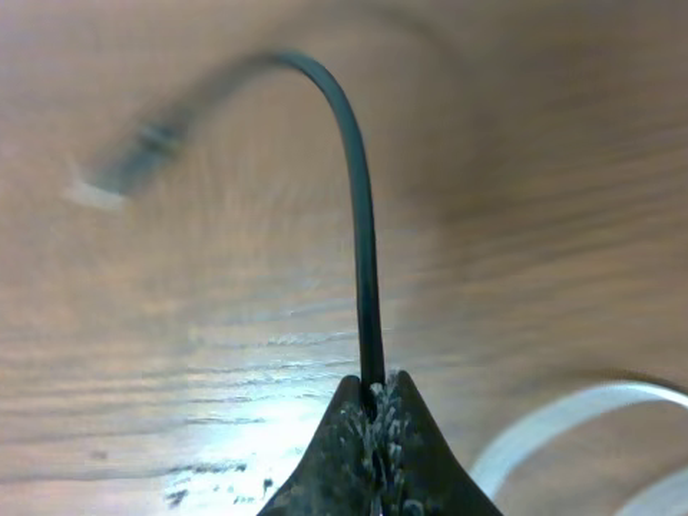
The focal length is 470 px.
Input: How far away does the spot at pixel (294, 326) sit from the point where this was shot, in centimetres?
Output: 17.9 cm.
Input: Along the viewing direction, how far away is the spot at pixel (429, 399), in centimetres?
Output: Somewhere near 17.1 cm.
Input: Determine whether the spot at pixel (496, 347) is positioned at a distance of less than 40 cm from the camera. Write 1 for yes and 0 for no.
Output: 1
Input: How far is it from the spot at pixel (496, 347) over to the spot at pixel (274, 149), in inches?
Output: Just about 4.3 in.
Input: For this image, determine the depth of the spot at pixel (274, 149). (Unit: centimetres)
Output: Somewhere near 17.6 cm.
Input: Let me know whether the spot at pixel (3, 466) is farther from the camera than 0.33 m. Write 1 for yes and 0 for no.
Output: 0
